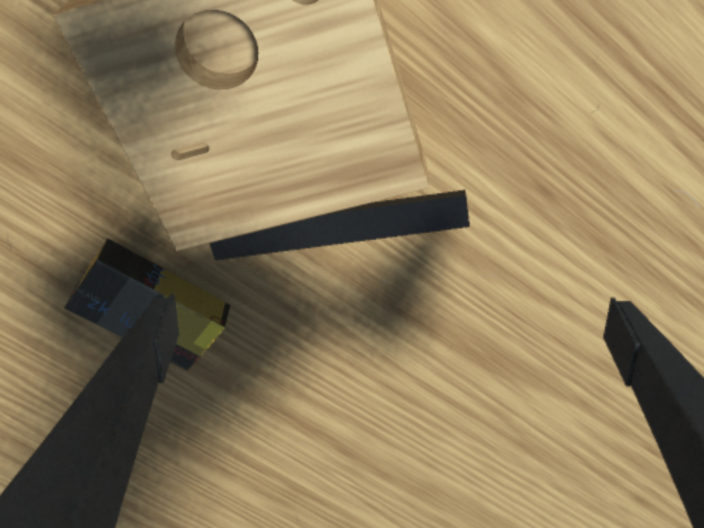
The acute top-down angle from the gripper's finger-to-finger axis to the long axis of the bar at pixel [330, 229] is 11°.
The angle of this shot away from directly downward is 36°.
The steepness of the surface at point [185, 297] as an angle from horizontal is 89°.
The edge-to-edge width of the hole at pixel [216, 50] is 1.0 inches.
